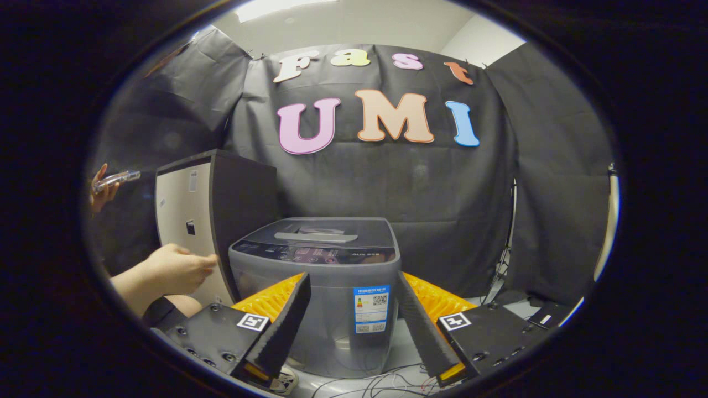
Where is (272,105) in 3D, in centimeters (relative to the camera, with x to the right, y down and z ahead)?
(-39.6, -54.2, 65.4)

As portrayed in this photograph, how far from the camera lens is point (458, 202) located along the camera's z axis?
69.3 cm

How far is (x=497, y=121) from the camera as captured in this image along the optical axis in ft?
2.18

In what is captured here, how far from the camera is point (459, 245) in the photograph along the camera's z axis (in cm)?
71.2

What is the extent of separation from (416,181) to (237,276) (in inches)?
27.16

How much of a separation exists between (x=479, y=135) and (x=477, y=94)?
0.35m

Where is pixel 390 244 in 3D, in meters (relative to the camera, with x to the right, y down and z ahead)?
(0.065, 0.088, 0.353)

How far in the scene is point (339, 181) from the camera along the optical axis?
69.4cm

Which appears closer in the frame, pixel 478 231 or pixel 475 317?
pixel 475 317

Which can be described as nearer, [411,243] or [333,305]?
[333,305]

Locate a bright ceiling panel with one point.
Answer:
(276, 9)

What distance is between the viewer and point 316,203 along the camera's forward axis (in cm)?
70.0

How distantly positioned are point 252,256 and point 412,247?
0.61 metres

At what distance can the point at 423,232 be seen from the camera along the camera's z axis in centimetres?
70.3

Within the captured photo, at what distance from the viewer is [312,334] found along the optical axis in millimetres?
267

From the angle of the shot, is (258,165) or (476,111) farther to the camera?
(476,111)

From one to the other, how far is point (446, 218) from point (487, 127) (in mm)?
600

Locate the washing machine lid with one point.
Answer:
(323, 232)

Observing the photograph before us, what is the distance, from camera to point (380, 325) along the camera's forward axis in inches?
10.71
